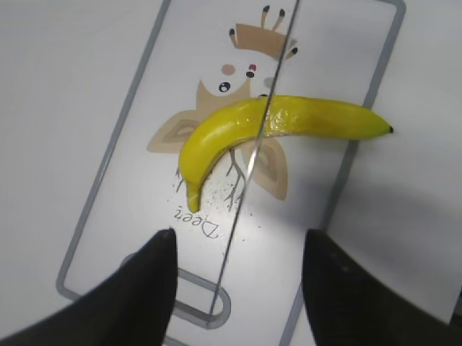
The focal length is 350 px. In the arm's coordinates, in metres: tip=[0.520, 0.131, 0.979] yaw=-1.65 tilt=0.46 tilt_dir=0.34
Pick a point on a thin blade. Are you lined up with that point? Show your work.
Thin blade: pixel (250, 166)
Going straight down, the gripper lands at: (280, 212)
Offset right in the image ~ -0.027 m
Offset up in the image ~ 0.042 m
Image right, in the arm's axes = (cos(yaw), sin(yaw)) = (cos(-1.65), sin(-1.65)) = (-0.079, -0.997)
Image up, in the arm's axes = (-sin(yaw), cos(yaw)) = (0.997, -0.079)
Move = offset right * image right + offset up * image up = -0.027 * (-0.079, -0.997) + 0.042 * (0.997, -0.079) = (0.044, 0.024) m
Target = tip + move = (0.520, 0.131) + (0.044, 0.024) = (0.564, 0.155) m
Distance to move = sqrt(0.044**2 + 0.024**2) = 0.050 m
Lined up (within 0.02 m)? 0.050 >= 0.02, so no
